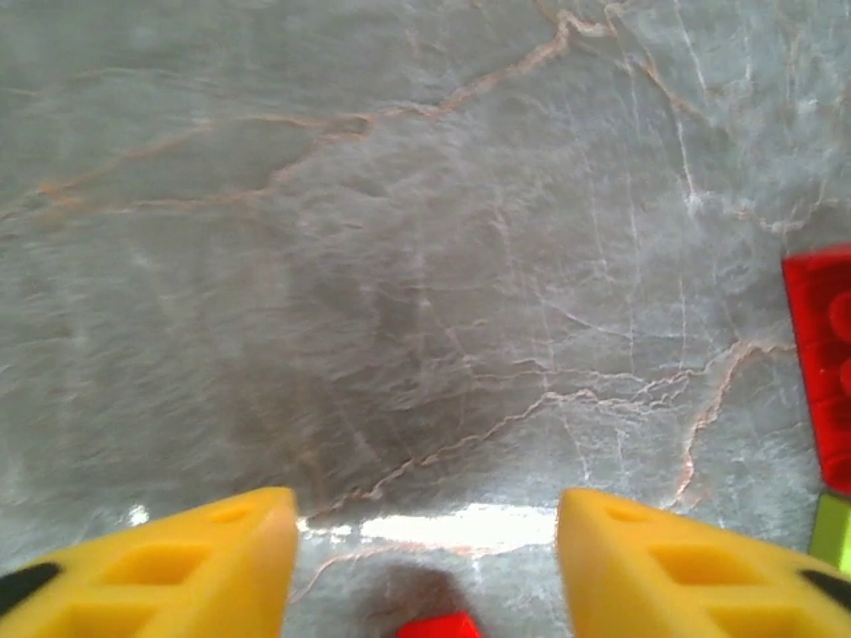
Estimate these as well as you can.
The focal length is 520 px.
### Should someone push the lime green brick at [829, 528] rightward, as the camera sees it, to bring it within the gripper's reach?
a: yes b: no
b

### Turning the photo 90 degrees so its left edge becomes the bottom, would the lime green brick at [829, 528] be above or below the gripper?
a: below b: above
b

